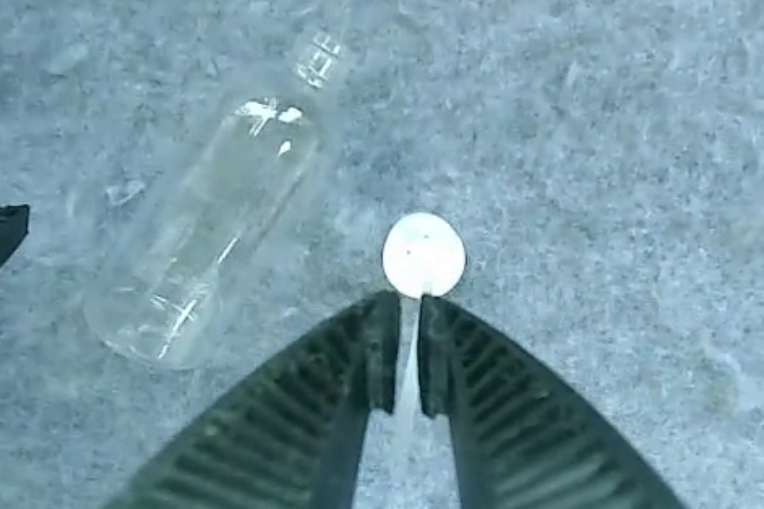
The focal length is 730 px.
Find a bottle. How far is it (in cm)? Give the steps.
Position in the image: (167, 287)
Edge pixels: (127, 356), (335, 40)
Size in pixels = sqrt((335 - 127)**2 + (356 - 40)**2) = 378 px
Actual size ~ 13.0 cm
Distance = focal length * actual size / size in pixels = 730 * 13.0 / 378 = 25.1 cm
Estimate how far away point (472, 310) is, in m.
0.25
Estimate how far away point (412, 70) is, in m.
0.24
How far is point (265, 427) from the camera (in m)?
0.09
